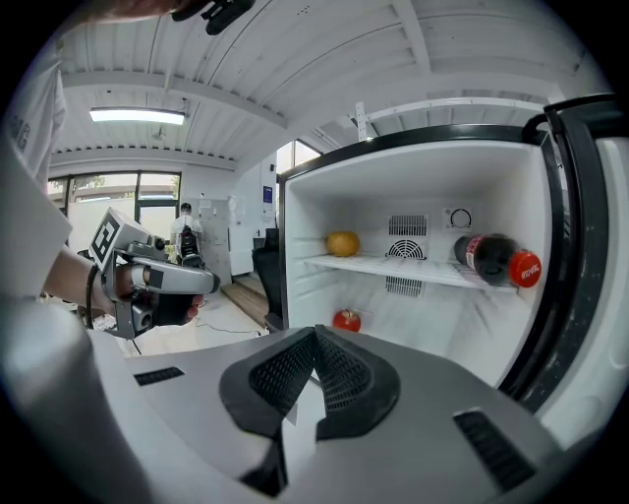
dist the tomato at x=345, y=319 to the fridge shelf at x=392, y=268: 242 mm
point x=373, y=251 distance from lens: 375 mm
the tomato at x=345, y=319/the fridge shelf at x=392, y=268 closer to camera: the fridge shelf
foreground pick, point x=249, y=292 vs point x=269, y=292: point x=269, y=292
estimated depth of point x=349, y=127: 3795 mm
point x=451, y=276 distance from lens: 158 mm
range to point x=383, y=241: 356 mm
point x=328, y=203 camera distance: 354 mm
